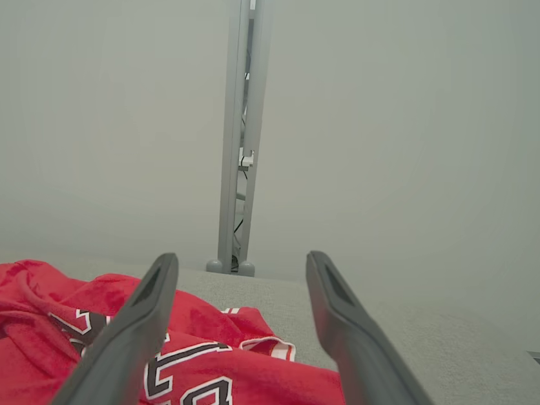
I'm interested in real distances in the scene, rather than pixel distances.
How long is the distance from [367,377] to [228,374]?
15.2 centimetres

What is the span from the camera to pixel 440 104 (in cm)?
64.2

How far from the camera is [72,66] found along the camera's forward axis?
0.59m

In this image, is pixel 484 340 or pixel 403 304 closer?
pixel 484 340

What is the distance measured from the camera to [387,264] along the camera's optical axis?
2.407 ft

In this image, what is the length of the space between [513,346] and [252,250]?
1.587 ft

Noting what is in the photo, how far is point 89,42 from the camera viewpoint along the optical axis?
0.59m

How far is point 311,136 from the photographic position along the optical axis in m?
0.66

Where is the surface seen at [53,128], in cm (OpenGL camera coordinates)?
(-44.0, 15.3, -62.1)

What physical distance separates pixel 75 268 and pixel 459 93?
2.339 ft

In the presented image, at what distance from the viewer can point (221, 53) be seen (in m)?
0.61

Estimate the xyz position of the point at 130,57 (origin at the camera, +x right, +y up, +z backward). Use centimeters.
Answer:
(-26.3, 27.2, -60.0)

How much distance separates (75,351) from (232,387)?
0.13 metres

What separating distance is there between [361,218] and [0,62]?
2.579 ft

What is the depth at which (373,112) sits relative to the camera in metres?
0.65

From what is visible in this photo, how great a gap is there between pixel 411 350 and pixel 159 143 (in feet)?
1.83

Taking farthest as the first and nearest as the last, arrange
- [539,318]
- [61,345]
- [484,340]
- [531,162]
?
1. [539,318]
2. [531,162]
3. [484,340]
4. [61,345]

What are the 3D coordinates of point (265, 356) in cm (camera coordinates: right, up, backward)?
(-0.3, -10.1, -20.0)

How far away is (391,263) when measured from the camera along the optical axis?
0.73 metres

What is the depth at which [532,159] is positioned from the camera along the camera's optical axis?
0.67 m

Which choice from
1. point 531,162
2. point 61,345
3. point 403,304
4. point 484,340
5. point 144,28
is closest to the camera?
point 61,345

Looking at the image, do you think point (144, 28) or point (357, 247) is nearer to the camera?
point (144, 28)

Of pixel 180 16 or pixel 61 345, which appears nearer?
pixel 61 345
